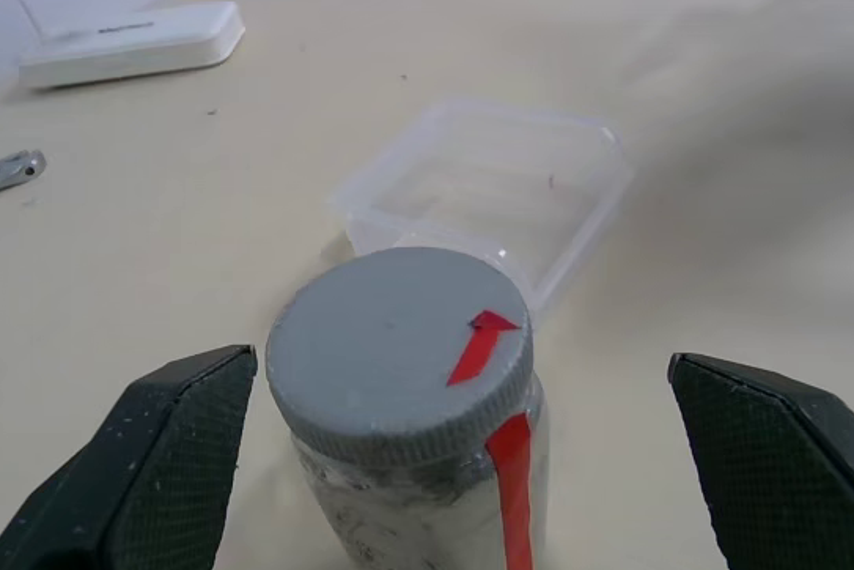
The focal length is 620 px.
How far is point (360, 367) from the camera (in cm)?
10.4
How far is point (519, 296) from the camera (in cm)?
11.1
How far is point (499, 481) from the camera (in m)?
0.108
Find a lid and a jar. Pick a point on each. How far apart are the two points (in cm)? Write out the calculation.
Lid: pixel (370, 340), depth ≈ 10.8 cm
Jar: pixel (398, 359), depth ≈ 10.4 cm
Difference across the image ≈ 0.6 cm
Depth difference = 10.8 − 10.4 = 0.4 cm
Distance = √(difference across the image² + depth difference²) = √(0.6² + 0.4²) = 0.7 cm
